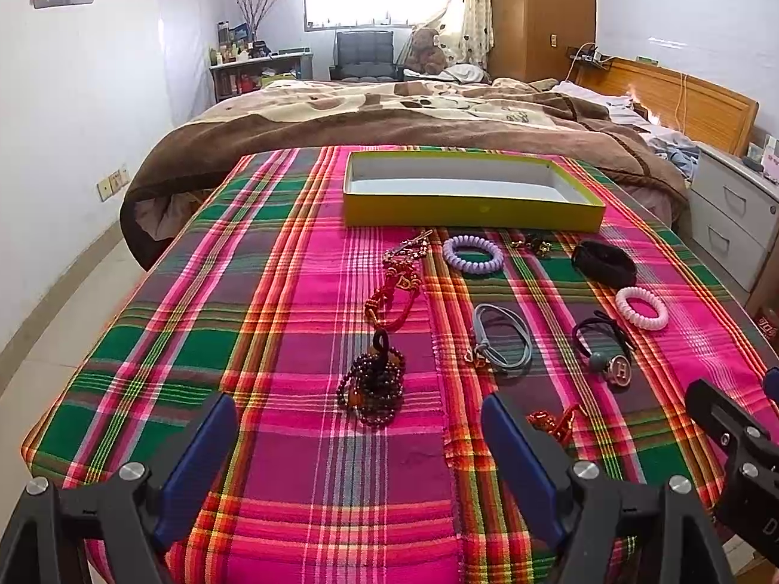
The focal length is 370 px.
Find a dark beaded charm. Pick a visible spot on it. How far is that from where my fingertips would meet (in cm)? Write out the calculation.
Where the fingertips would meet: at (359, 391), depth ≈ 13.1 cm
Dark beaded charm: at (372, 386), depth ≈ 19.0 cm
Ahead = object depth - fingertip depth = 19.0 - 13.1 = 5.9 cm
Right of the fingertips ≈ 0.7 cm
Down from the fingertips ≈ 1.3 cm
Distance = √(ahead² + right² + down²) = √(5.9² + 0.7² + 1.3²) = 6.1 cm
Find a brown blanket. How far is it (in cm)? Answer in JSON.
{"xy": [296, 113], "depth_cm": 96.3}
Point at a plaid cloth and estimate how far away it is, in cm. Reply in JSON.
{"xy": [336, 534], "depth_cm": 13.2}
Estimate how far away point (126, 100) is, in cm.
139.0
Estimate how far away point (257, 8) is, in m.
2.269
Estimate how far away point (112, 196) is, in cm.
141.5
